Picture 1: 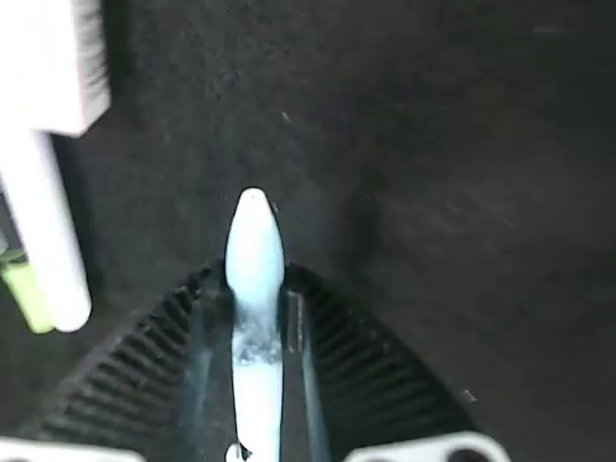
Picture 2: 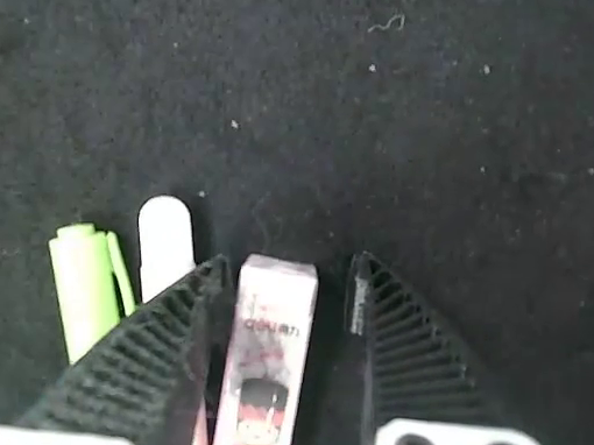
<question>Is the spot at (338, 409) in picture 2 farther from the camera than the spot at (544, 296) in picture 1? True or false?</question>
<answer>False.</answer>
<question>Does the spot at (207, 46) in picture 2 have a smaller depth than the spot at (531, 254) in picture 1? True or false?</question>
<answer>True.</answer>
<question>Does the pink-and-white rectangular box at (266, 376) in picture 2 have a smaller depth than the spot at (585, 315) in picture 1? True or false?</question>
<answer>True.</answer>
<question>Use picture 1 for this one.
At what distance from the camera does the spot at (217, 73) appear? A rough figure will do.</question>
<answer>Roughly 5 inches.</answer>
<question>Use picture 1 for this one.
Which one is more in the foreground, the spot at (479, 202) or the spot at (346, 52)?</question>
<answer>The spot at (346, 52).</answer>
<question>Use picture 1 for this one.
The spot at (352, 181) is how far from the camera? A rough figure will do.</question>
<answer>Roughly 6 inches.</answer>
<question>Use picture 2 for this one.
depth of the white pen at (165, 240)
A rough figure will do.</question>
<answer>Roughly 5 inches.</answer>
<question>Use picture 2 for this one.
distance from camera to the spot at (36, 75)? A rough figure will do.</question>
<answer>Roughly 5 inches.</answer>
